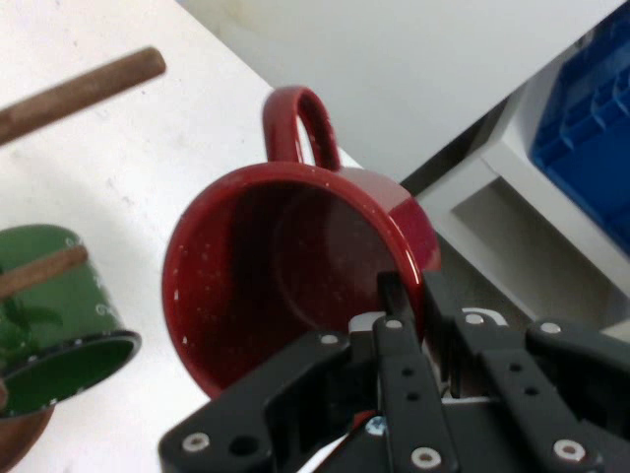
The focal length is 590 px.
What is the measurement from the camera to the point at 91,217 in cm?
45.7

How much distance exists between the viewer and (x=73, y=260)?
0.874 ft

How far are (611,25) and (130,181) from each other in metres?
1.11

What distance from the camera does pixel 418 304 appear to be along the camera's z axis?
0.18 m

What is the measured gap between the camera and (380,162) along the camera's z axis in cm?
114.2

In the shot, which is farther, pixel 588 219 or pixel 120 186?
pixel 588 219

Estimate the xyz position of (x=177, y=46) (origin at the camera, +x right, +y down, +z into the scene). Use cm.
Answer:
(-13.3, -18.3, 58.1)

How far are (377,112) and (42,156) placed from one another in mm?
697

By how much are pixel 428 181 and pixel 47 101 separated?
1.26 m

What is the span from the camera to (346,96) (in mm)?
1056

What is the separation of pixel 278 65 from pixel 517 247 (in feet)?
2.06

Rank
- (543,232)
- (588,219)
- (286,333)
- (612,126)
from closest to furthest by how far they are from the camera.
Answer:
1. (286,333)
2. (612,126)
3. (588,219)
4. (543,232)

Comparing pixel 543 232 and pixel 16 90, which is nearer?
pixel 16 90

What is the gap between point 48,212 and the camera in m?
0.44

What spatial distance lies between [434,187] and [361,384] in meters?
1.04

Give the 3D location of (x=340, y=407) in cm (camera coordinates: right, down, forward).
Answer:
(0.6, 4.3, 14.8)

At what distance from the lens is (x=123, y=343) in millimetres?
336

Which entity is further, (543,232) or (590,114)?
(543,232)

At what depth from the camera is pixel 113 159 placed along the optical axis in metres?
0.49

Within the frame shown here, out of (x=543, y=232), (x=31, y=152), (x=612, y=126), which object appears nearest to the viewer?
(x=31, y=152)

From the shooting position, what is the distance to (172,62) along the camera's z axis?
1.864 ft

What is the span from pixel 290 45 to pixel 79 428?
30.98 inches

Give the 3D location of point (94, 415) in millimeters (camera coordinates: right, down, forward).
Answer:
(-145, 119, 397)
